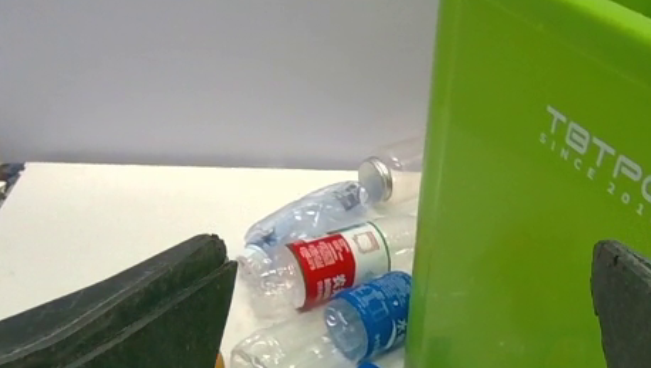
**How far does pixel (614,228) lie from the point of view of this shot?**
Depth: 10.1 inches.

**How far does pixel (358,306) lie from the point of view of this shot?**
Depth: 20.7 inches.

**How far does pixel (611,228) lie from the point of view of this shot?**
Depth: 10.2 inches.

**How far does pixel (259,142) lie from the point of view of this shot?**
Depth: 31.2 inches.

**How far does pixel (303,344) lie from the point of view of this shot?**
Depth: 21.8 inches.

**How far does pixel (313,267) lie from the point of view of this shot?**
Depth: 22.5 inches.

